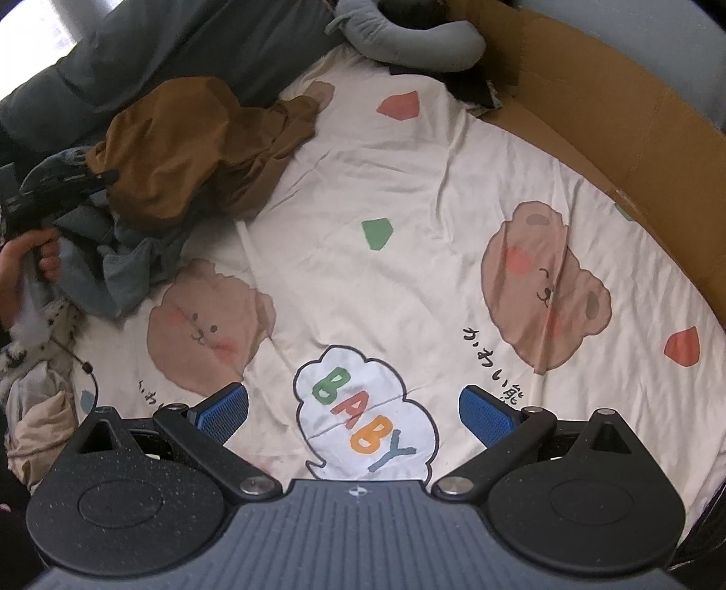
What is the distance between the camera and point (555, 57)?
0.372 metres.
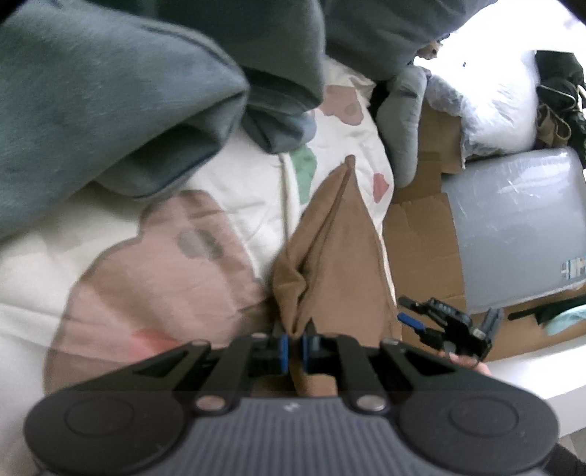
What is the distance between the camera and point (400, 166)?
0.536 metres.
